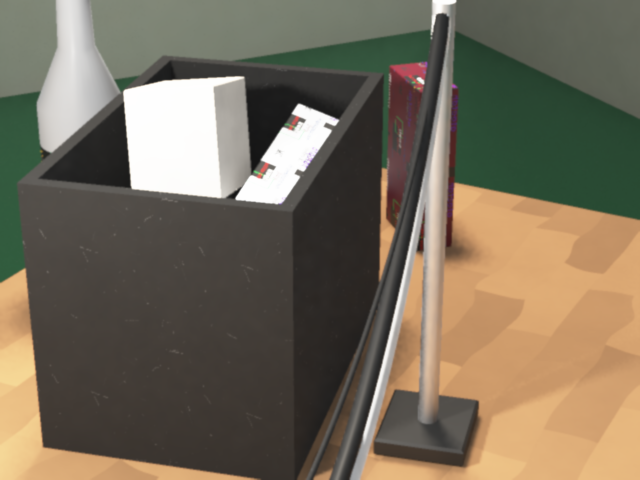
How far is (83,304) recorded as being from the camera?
102.4 cm

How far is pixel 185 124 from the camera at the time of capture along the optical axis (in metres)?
1.05

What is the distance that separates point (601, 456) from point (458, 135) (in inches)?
125.30

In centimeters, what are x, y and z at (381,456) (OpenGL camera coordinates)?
(4.7, -16.4, -107.8)

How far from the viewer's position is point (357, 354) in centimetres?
79.7

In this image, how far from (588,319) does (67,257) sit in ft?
1.65

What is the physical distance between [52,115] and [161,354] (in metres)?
0.29

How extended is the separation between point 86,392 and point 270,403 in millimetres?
143

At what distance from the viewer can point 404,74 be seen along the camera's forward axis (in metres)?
1.38

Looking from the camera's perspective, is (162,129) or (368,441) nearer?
(368,441)

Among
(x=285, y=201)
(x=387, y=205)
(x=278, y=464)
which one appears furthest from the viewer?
(x=387, y=205)

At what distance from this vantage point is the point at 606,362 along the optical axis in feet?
3.96

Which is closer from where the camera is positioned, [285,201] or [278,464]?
[285,201]

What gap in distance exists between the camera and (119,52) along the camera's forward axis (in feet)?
15.27

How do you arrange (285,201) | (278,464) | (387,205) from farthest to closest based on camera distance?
(387,205), (278,464), (285,201)

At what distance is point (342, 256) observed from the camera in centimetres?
112.6

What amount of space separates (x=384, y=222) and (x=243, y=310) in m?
0.49

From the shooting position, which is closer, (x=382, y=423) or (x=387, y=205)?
(x=382, y=423)

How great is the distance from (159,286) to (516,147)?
3.22m

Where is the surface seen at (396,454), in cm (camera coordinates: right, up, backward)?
(5.8, -16.2, -107.3)

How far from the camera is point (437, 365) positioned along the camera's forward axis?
1.07 meters

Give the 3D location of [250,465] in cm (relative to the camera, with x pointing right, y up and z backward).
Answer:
(-5.1, -16.6, -104.7)

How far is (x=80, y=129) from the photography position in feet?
3.58
